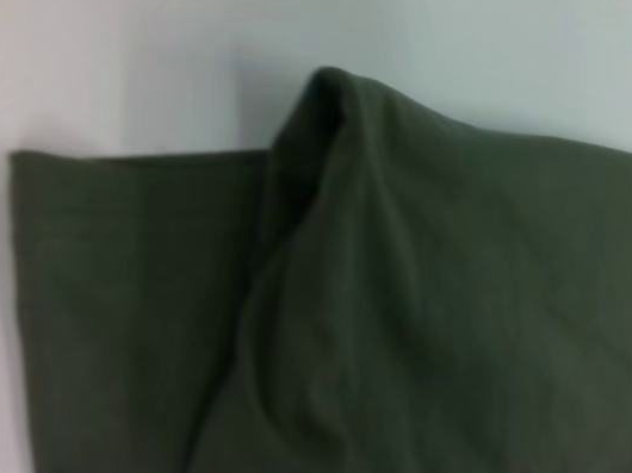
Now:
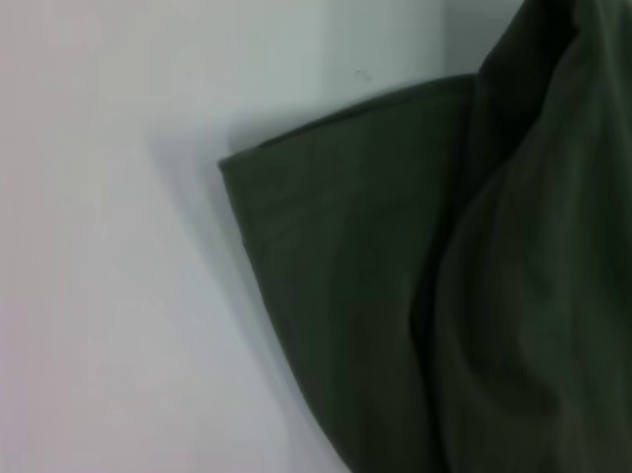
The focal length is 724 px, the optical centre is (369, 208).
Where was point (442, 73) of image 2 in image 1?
[236, 149]
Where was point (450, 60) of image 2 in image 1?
[244, 135]
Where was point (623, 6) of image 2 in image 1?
[384, 97]
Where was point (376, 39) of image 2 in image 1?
[172, 118]
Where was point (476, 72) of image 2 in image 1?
[267, 148]
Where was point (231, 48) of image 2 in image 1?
[26, 124]
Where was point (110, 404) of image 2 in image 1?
out of view
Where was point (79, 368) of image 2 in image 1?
out of view
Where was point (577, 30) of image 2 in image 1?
[345, 117]
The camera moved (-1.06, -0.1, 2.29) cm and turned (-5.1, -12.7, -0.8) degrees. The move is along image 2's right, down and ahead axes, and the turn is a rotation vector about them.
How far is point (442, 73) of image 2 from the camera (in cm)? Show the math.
In image 1: (236, 149)
Lens distortion: small
Without the rotation = (236, 149) rotated by (5.1, 12.7, 0.8) degrees = (399, 84)
Disparity in x = 399 − 442 = -43 px
Pixels from centre = 399 − 369 = 30 px
Depth = (focal length × move right − pixels from centre × move ahead) / disparity = (724 × (-1.06) − 30 × 2.29) / (-43) = (-767.44 − 68.7) / (-43) = -836.14 / (-43) = 19.4 cm
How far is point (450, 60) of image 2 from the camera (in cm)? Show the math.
In image 1: (244, 135)
Lens distortion: small
Without the rotation = (244, 135) rotated by (5.1, 12.7, 0.8) degrees = (407, 70)
Disparity in x = 407 − 450 = -43 px
Pixels from centre = 407 − 369 = 38 px
Depth = (focal length × move right − pixels from centre × move ahead) / disparity = (724 × (-1.06) − 38 × 2.29) / (-43) = (-767.44 − 87.02) / (-43) = -854.46 / (-43) = 19.9 cm
